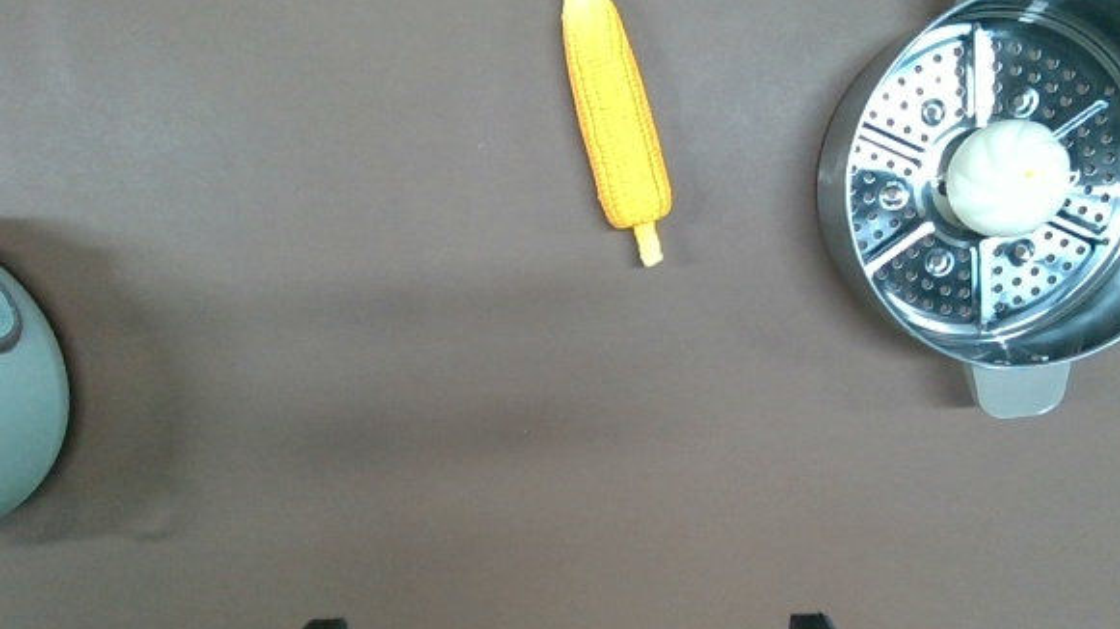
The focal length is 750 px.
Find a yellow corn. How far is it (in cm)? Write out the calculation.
Location: (606, 82)
Edge pixels: (579, 119), (646, 101)
Apparent span = √((646 - 579)² + (119 - 101)²) = 69 px
Physical span ≈ 4.6 cm
Depth = focal length · physical span / apparent span = 750 · 4.6 / 69 = 50.0 cm
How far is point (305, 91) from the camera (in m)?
0.529
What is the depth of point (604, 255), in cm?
55.2
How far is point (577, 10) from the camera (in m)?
0.479
